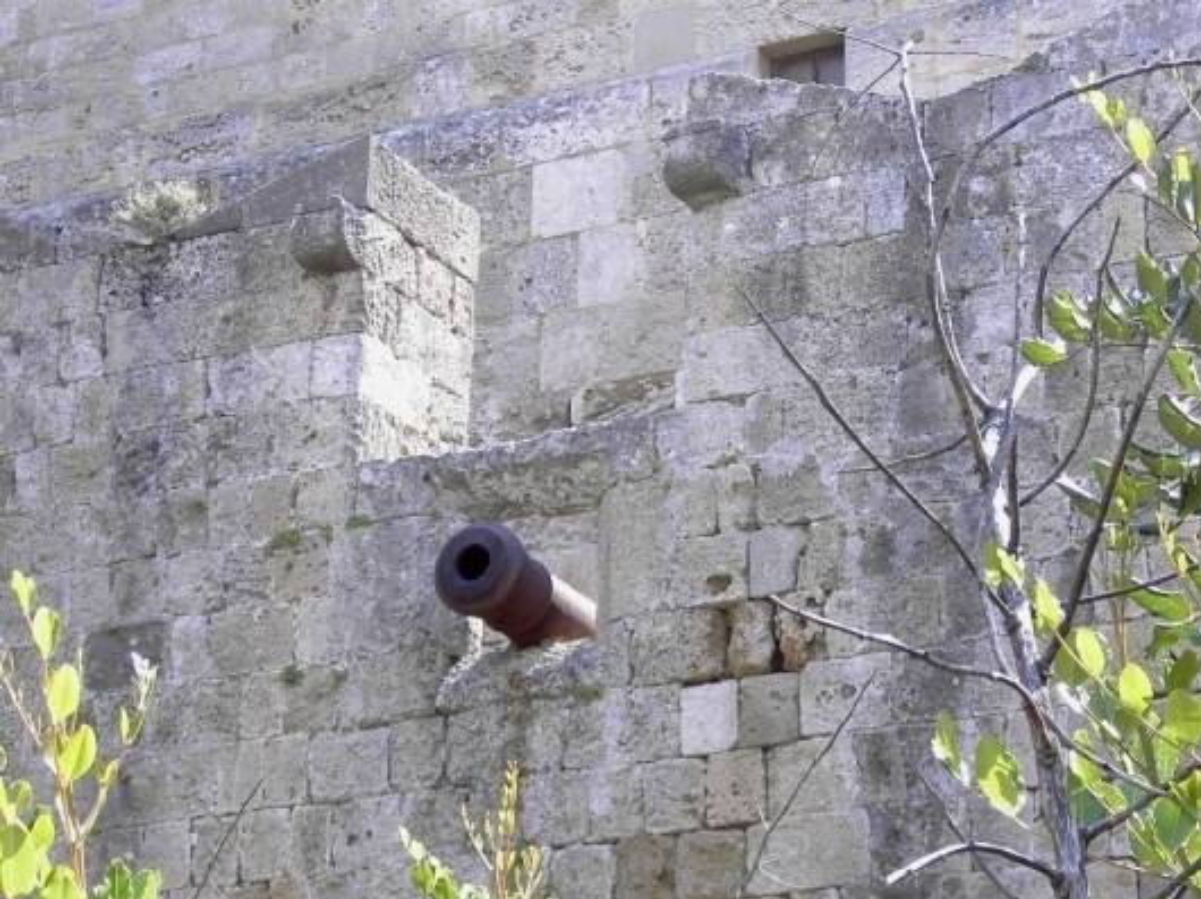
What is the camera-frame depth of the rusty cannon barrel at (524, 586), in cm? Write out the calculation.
Edge pixels: (457, 531), (583, 638)
True span across the line of sight ≈ 36.9 cm
Span in the image = √((583 − 457)² + (638 − 531)²) = 165 px
Focal length ≈ 7090 px
Distance from the camera = focal length × true span / span in the image = 7090 × 36.9 / 165 = 1585.6 cm
